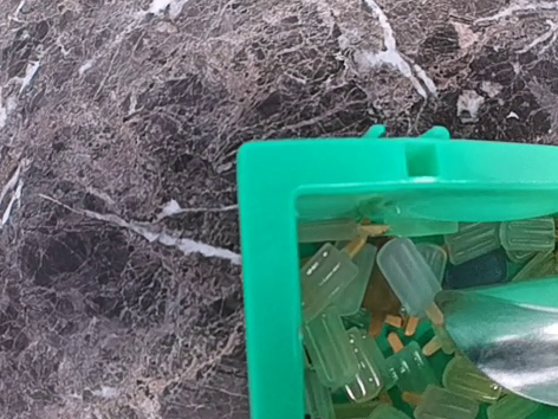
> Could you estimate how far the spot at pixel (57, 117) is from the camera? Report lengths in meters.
Roughly 0.191m.
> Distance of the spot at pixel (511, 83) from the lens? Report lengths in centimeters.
Somewhere near 16.6cm.
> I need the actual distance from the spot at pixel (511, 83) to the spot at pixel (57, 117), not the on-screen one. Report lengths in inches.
That's roughly 9.1in.
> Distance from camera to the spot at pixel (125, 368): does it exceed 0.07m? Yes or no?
Yes.
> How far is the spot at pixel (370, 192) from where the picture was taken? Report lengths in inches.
It's about 3.1in away.
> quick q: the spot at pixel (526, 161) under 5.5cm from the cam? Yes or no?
No.
